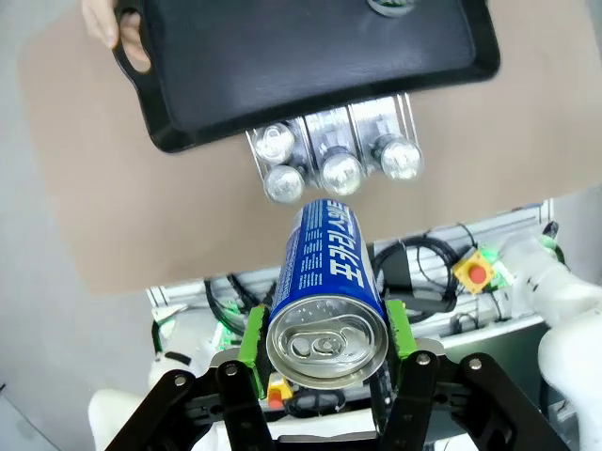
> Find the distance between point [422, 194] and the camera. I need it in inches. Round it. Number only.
21
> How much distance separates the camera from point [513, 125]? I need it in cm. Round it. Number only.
49
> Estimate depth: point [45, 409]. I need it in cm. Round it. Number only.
237
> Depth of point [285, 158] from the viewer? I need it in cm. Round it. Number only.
42
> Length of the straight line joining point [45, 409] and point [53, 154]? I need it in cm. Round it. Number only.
336
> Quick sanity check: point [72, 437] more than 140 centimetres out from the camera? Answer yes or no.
yes
